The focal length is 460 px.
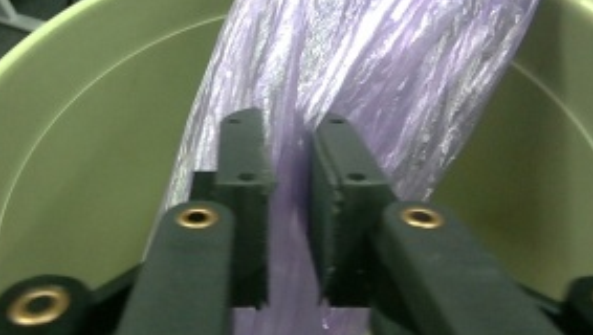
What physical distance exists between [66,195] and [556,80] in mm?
186

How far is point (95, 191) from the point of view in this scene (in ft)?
0.644

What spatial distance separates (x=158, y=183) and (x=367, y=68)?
153 millimetres

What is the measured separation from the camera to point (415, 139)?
0.105 metres

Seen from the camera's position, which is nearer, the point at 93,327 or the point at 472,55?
the point at 93,327

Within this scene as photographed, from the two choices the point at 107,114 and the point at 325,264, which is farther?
the point at 107,114

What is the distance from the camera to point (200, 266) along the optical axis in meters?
0.061

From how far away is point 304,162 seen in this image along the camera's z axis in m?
0.099

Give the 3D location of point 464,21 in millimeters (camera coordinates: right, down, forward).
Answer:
(40, -35, 112)

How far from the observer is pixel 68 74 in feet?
0.590

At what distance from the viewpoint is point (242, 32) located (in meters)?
0.114

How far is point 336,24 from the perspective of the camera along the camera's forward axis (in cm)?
11.1

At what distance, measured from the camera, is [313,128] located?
0.100 metres

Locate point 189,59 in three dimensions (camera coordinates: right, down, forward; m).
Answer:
(-0.054, -0.054, 0.223)

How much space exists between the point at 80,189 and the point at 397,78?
14.6 cm

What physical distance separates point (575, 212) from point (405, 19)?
0.087 metres

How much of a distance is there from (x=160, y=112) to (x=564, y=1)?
17.1 centimetres

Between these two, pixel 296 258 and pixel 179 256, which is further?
pixel 296 258

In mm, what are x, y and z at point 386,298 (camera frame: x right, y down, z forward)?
(14, 20, 74)

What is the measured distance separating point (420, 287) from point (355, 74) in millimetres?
57

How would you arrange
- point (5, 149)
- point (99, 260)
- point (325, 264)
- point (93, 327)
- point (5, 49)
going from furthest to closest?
point (5, 49), point (99, 260), point (5, 149), point (325, 264), point (93, 327)

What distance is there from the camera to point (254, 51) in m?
0.110

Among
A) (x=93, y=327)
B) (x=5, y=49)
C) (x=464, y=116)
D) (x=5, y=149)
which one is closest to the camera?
(x=93, y=327)
